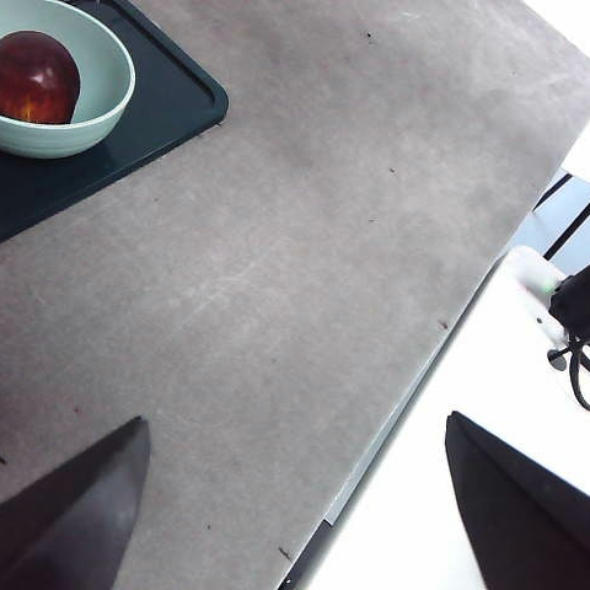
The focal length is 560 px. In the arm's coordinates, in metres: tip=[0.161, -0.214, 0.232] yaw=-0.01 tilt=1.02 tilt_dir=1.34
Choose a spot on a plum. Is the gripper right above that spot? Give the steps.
Plum: pixel (30, 78)
Going straight down, the gripper lands at: (165, 583)
Gap right in the image: about -0.128 m
Gap up in the image: about 0.260 m
Image right, in the arm's axes = (cos(yaw), sin(yaw)) = (cos(-0.01), sin(-0.01)) = (1.000, -0.010)
Image up, in the arm's axes = (-sin(yaw), cos(yaw)) = (0.010, 1.000)
Move = gap right * image right + gap up * image up = -0.128 * (1.000, -0.010) + 0.260 * (0.010, 1.000) = (-0.125, 0.261) m
Target = tip + move = (0.161, -0.214) + (-0.125, 0.261) = (0.036, 0.047) m
Length of the move = sqrt((-0.125)^2 + 0.261^2) = 0.289 m
Lined up (within 0.02 m)? 0.289 >= 0.02, so no
